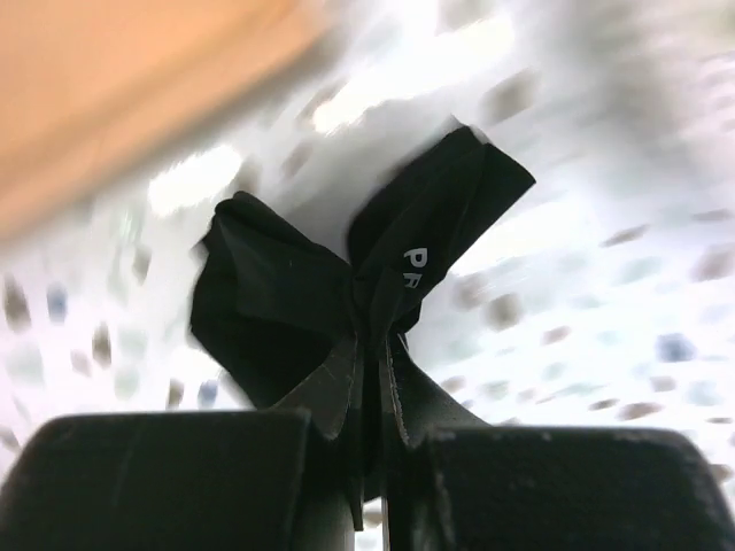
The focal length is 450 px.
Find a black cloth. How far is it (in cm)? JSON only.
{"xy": [453, 192], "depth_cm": 20.2}
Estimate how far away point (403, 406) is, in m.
0.083
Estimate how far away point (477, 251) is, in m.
0.252
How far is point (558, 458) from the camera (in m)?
0.032
